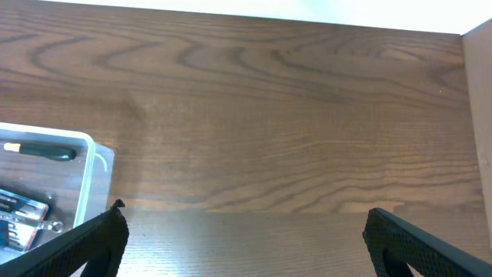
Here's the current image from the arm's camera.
how far forward along the approach axis is the silver wrench relative to the finger tips
Answer: 20.7 cm.
How far to the side of the end effector does the container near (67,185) lie?
Answer: 27.6 cm left.
how far is the container in front of gripper along the direction its pointing
Answer: 24.5 cm.
